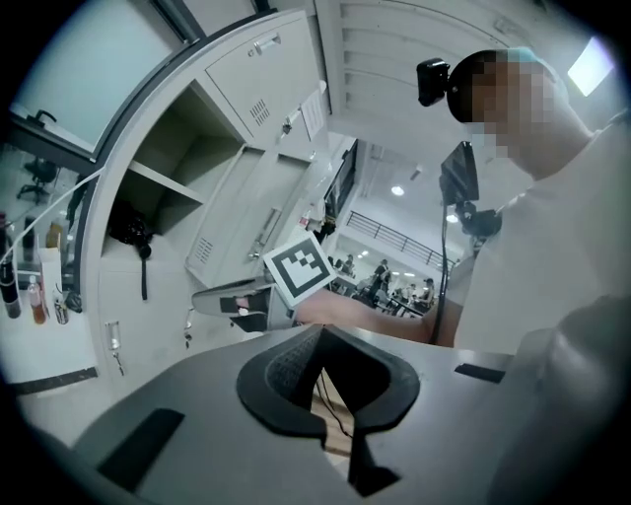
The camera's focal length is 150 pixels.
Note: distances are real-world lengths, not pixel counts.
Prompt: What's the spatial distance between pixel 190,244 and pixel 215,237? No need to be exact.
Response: Looks like 0.11 metres.

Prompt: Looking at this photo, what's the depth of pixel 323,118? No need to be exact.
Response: That's 0.64 metres.

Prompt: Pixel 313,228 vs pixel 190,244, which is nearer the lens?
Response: The closer one is pixel 190,244.

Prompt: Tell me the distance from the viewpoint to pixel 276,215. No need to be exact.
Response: Roughly 0.34 metres.

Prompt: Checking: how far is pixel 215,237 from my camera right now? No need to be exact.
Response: 0.36 metres, roughly.

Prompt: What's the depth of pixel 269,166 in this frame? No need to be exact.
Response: Around 0.36 metres.

